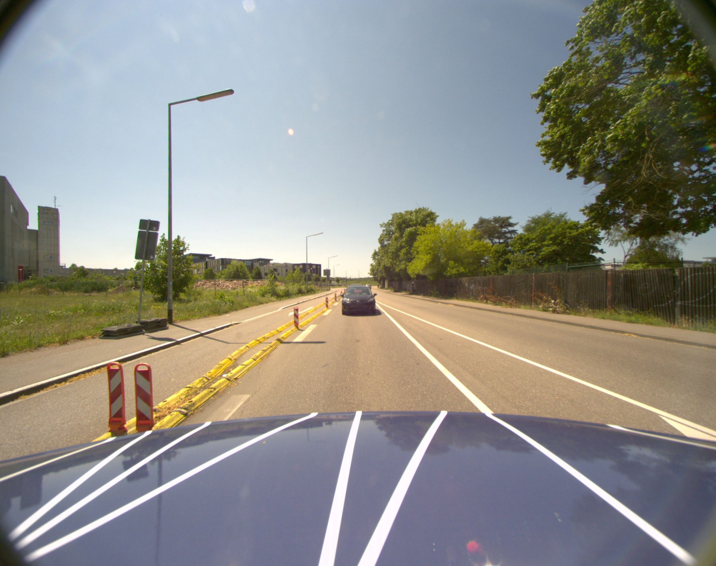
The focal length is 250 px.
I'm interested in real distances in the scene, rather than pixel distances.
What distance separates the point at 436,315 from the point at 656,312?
25.3 feet

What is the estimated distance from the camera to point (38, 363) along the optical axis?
5203mm

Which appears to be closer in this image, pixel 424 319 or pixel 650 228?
pixel 424 319

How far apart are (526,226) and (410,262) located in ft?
169

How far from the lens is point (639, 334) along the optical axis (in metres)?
7.81

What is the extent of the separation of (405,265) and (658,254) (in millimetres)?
65244

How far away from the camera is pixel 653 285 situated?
8941 mm

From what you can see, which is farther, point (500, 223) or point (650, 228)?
point (500, 223)

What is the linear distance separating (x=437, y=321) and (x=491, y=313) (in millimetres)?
5458

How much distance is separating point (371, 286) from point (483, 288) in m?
53.9

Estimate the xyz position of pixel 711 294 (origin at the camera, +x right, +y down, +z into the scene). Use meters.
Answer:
(10.68, 0.27, 7.63)

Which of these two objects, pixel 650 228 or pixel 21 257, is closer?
pixel 650 228

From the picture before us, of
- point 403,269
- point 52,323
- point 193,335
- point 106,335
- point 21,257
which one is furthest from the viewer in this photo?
point 21,257

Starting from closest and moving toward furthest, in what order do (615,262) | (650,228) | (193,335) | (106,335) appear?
(106,335) < (193,335) < (615,262) < (650,228)

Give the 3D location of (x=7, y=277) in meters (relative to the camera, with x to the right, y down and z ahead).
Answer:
(-71.42, -1.72, 51.07)

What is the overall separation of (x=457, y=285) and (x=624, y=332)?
15572 mm

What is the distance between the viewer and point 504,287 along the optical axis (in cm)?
1703

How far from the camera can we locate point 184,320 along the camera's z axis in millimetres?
10580

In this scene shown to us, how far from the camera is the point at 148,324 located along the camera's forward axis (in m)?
8.07

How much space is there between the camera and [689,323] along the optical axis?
26.5 ft

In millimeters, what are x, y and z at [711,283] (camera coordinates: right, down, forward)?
(10698, -55, 7636)

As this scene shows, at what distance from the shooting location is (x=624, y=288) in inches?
391

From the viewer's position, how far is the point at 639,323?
914 cm
